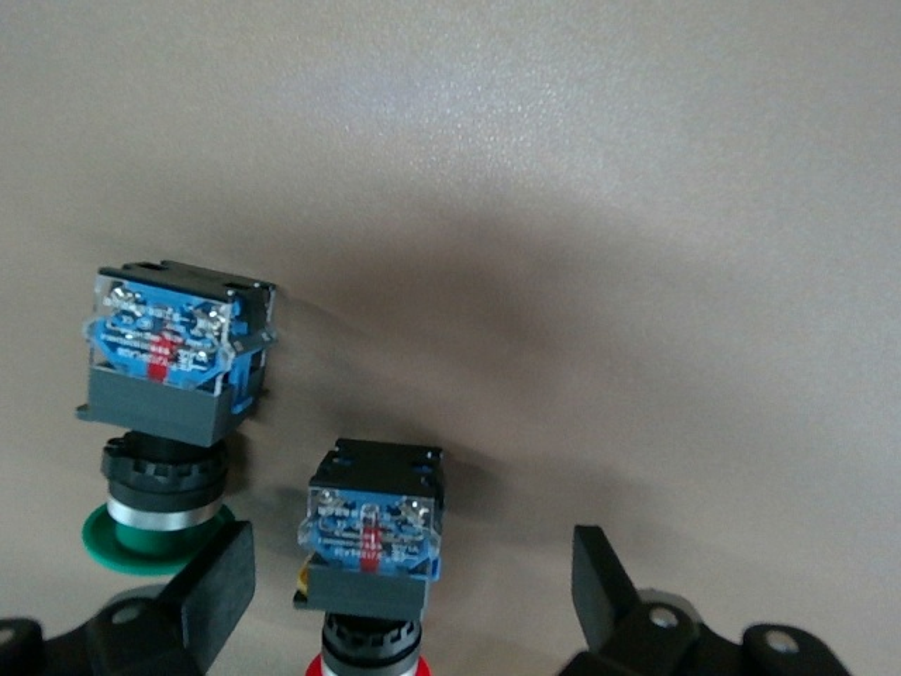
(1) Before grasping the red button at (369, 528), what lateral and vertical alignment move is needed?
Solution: The move is 1.1 centimeters left and 1.4 centimeters up.
